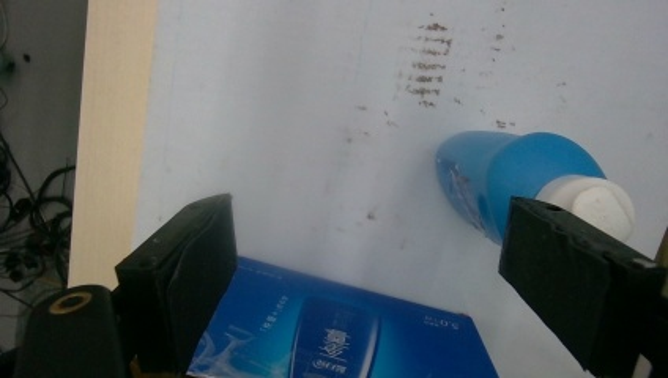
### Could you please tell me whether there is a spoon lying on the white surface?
No, there is no spoon on the white surface.

### Tell me the distance between the camera and pixel (x=98, y=114).
14.5 inches

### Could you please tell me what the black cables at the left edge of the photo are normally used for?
Cables like these are normally used to carry electrical power or data.

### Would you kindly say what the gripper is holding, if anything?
The gripper does not appear to be holding anything, as its jaws are wide apart.

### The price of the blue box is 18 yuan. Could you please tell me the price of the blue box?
The price of the blue box is 18 yuan.

